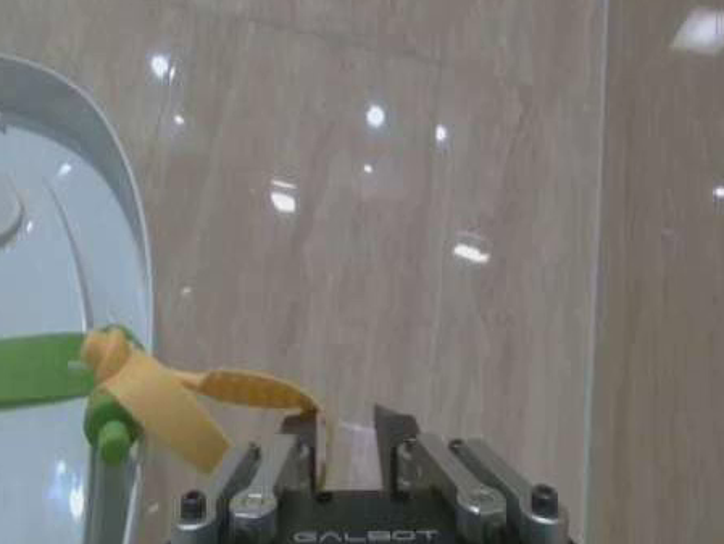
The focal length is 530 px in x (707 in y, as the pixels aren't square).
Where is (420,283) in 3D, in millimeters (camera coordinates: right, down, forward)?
(60, 8, 560)

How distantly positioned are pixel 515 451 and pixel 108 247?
1.326ft

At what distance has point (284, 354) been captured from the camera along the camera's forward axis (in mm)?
541

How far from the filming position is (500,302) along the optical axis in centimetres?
55.6

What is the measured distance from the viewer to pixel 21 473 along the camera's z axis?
0.617 feet

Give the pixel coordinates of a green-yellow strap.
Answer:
(237, 393)

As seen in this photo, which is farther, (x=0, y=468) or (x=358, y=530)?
(x=0, y=468)

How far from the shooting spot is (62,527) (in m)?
0.178

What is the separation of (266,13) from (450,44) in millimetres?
222

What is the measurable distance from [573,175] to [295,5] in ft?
1.165

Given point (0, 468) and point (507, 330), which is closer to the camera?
point (0, 468)

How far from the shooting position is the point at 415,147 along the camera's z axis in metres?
0.595

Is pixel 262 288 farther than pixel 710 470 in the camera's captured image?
Yes

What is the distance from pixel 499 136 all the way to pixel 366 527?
0.525 m

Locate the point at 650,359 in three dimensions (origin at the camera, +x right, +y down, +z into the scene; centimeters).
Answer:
(23.6, 5.3, 43.8)

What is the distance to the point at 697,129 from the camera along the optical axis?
0.424 metres

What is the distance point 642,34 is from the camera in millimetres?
543

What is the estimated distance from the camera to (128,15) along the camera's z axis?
61.1cm
